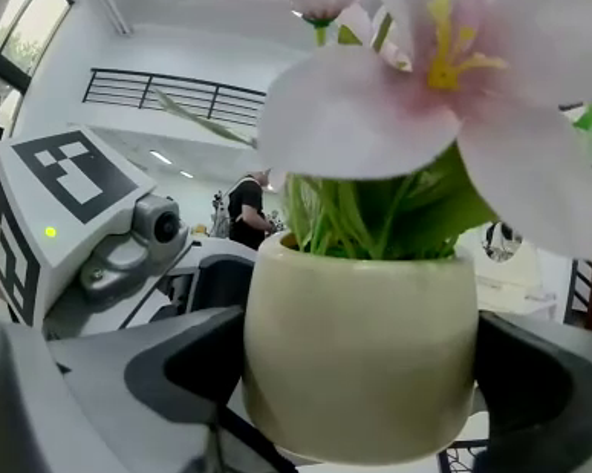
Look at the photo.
* **the spot at pixel (201, 6) or the spot at pixel (523, 259) farther away:** The spot at pixel (201, 6).
* **front-most of the spot at pixel (172, 190), the spot at pixel (205, 63):** The spot at pixel (205, 63).
* **3D distance between the spot at pixel (523, 259) and the spot at pixel (172, 190):** 8.27 m.
